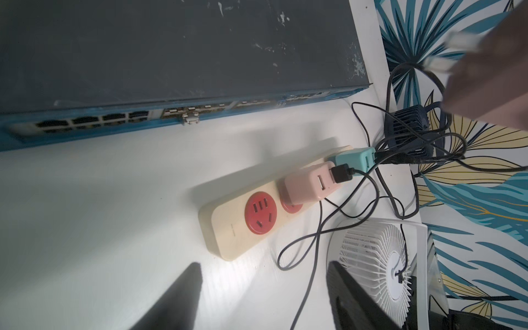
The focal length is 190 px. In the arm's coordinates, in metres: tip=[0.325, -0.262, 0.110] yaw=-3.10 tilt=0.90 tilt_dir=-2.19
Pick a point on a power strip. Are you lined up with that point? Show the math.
Power strip: pixel (225, 228)
Going straight down, the gripper lands at: (208, 244)
Gap right in the image ≈ 0.011 m
Gap up in the image ≈ 0.013 m
Image right, in the arm's axes = (cos(yaw), sin(yaw)) = (cos(-3.10), sin(-3.10)) = (-0.999, -0.042)
Image up, in the arm's axes = (-sin(yaw), cos(yaw)) = (0.042, -0.999)
Move = gap right × image right + gap up × image up = 0.011 × (-0.999, -0.042) + 0.013 × (0.042, -0.999) = (-0.010, -0.013) m
Goal = tip + move = (0.325, -0.262) + (-0.010, -0.013) = (0.315, -0.275) m
Length of the move = √((-0.010)² + (-0.013)²) = 0.016 m
Lined up (within 0.02 m)? 0.016 < 0.02, so yes
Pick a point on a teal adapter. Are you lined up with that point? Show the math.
Teal adapter: pixel (354, 158)
Going straight down, the gripper lands at: (208, 244)
Gap right in the image ≈ 0.145 m
Gap up in the image ≈ 0.078 m
Image right, in the arm's axes = (cos(yaw), sin(yaw)) = (cos(-3.10), sin(-3.10)) = (-0.999, -0.042)
Image up, in the arm's axes = (-sin(yaw), cos(yaw)) = (0.042, -0.999)
Move = gap right × image right + gap up × image up = 0.145 × (-0.999, -0.042) + 0.078 × (0.042, -0.999) = (-0.142, -0.084) m
Goal = tip + move = (0.325, -0.262) + (-0.142, -0.084) = (0.183, -0.346) m
Length of the move = √((-0.142)² + (-0.084)²) = 0.165 m
Lined up (within 0.02 m)? 0.165 ≥ 0.02, so no
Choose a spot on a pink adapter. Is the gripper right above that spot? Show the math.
Pink adapter: pixel (308, 183)
Going straight down, the gripper lands at: (208, 244)
Gap right in the image ≈ 0.063 m
Gap up in the image ≈ 0.047 m
Image right, in the arm's axes = (cos(yaw), sin(yaw)) = (cos(-3.10), sin(-3.10)) = (-0.999, -0.042)
Image up, in the arm's axes = (-sin(yaw), cos(yaw)) = (0.042, -0.999)
Move = gap right × image right + gap up × image up = 0.063 × (-0.999, -0.042) + 0.047 × (0.042, -0.999) = (-0.061, -0.050) m
Goal = tip + move = (0.325, -0.262) + (-0.061, -0.050) = (0.264, -0.312) m
Length of the move = √((-0.061)² + (-0.050)²) = 0.079 m
Lined up (within 0.02 m)? 0.079 ≥ 0.02, so no
